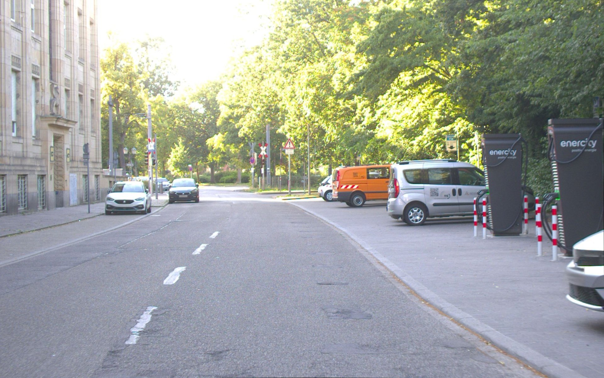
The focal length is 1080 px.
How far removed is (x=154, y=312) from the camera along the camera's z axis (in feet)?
40.9

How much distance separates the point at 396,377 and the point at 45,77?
1587 inches

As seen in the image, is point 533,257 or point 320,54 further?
point 320,54

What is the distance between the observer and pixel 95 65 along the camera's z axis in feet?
188

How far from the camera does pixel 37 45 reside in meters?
44.3

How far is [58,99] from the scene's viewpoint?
48.0 metres

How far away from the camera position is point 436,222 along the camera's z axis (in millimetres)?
33521

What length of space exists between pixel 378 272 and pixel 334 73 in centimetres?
4735

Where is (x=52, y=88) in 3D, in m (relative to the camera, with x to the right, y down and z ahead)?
(-10.89, -4.22, 47.36)

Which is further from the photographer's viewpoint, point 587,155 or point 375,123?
point 375,123

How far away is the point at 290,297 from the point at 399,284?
2558 millimetres

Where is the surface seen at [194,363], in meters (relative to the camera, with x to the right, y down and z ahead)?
(-0.89, 1.49, 9.06)

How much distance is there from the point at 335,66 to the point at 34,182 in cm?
2641

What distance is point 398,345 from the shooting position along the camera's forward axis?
10.2 meters

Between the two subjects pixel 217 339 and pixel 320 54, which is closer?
pixel 217 339

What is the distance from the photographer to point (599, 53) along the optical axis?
25750 mm

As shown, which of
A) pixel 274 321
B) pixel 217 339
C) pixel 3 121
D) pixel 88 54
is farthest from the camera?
pixel 88 54

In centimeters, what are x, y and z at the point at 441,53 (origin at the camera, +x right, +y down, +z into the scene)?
(549, -507, 4171)

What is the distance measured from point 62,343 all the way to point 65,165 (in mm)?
41264

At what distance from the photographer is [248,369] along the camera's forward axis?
8.85m

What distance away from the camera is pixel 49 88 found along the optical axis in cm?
4727

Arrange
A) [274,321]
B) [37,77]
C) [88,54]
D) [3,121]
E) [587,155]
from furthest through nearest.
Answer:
1. [88,54]
2. [37,77]
3. [3,121]
4. [587,155]
5. [274,321]

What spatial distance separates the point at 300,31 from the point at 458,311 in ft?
200
